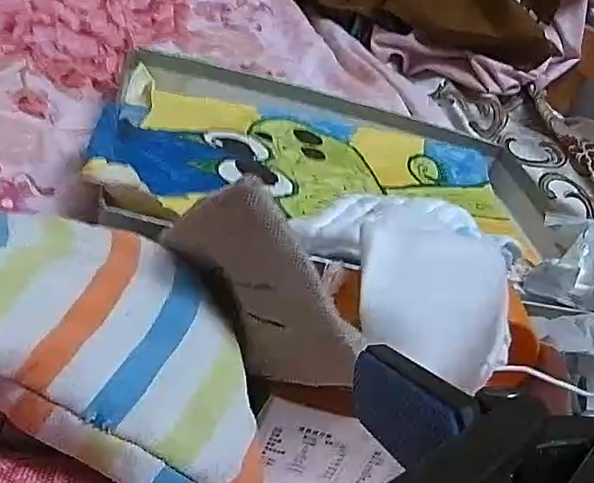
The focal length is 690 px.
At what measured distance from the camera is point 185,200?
0.422 meters

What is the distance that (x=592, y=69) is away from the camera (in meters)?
0.738

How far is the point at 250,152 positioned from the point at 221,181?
0.177 ft

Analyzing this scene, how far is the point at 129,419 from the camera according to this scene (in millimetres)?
184

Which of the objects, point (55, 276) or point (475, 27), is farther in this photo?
point (475, 27)

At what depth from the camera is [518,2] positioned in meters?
0.683

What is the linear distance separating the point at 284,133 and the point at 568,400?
340 millimetres

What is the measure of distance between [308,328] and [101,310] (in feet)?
0.219

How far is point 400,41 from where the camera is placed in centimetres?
72.8

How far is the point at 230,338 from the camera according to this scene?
23.1 cm

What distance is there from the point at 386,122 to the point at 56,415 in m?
0.466

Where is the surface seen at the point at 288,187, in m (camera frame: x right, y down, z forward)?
(-0.006, -0.037, 0.481)

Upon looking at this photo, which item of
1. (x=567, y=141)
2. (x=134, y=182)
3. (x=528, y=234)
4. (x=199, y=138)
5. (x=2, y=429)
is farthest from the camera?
(x=567, y=141)

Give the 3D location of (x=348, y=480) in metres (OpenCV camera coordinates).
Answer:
(0.024, 0.096, 0.268)

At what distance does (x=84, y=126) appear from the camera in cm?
46.2

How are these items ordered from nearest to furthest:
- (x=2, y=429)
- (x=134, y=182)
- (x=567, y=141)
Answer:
(x=2, y=429) → (x=134, y=182) → (x=567, y=141)

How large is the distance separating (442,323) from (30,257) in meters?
0.157

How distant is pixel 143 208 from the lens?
33.3 cm

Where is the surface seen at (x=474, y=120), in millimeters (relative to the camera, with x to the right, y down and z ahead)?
(184, -118, 684)

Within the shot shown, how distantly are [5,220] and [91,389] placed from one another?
8.7 cm

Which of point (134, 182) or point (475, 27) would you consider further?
point (475, 27)

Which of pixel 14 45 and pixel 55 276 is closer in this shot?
pixel 55 276

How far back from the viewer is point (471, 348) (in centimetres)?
26.3
